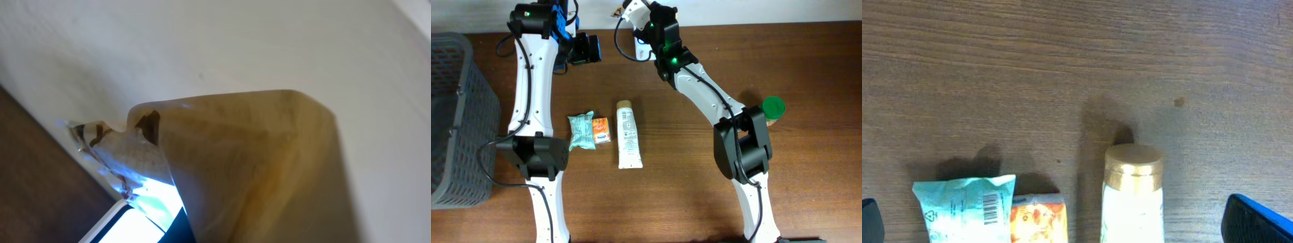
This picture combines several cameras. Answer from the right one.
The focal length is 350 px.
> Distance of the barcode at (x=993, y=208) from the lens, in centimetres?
27.7
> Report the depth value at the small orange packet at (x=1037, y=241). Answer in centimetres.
29.6
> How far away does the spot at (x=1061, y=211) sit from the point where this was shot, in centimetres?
29.9
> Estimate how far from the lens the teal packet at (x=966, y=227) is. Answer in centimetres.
27.2
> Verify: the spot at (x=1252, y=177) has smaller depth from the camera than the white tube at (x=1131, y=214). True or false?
false
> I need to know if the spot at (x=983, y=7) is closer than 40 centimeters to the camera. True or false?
true
